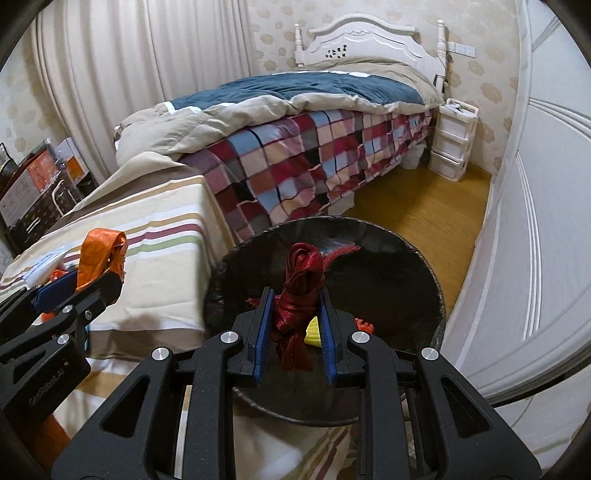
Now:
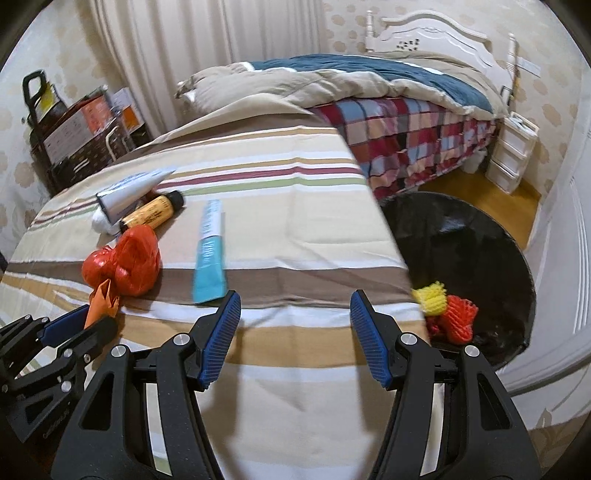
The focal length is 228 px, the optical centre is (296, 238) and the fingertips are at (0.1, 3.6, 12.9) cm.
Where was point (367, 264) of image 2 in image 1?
[163, 326]
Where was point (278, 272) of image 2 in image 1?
[112, 333]
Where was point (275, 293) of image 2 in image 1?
[110, 348]
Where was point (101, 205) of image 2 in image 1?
[26, 286]
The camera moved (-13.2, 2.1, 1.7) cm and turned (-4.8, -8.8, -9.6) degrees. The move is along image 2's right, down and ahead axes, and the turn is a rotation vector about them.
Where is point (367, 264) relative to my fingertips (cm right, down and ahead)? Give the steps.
Same point in image 1: (163, 326)
Lens distortion: too large to triangulate
Estimated depth ≈ 14.4 cm
Right of the camera = (x - centre x) * depth / focal length = (367 - 296) * 14.4 / 228 = 4.5 cm
Down from the camera = (y - centre y) * depth / focal length = (264 - 238) * 14.4 / 228 = 1.6 cm
From the fingertips = (right, down, depth) - fingertips = (4.5, 1.6, 14.4) - (0.1, 3.6, 12.9) = (4.4, -2.0, 1.5) cm
Between the fingers? no
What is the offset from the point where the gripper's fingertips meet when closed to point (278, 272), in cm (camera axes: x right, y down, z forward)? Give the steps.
Same point in image 1: (112, 333)
Lens distortion: too large to triangulate
Estimated depth ≈ 14.6 cm
Right of the camera = (x - centre x) * depth / focal length = (278 - 296) * 14.6 / 228 = -1.2 cm
Down from the camera = (y - centre y) * depth / focal length = (272 - 238) * 14.6 / 228 = 2.2 cm
From the fingertips = (right, down, depth) - fingertips = (-1.2, 2.2, 14.6) - (0.1, 3.6, 12.9) = (-1.3, -1.4, 1.7) cm
Between the fingers? no
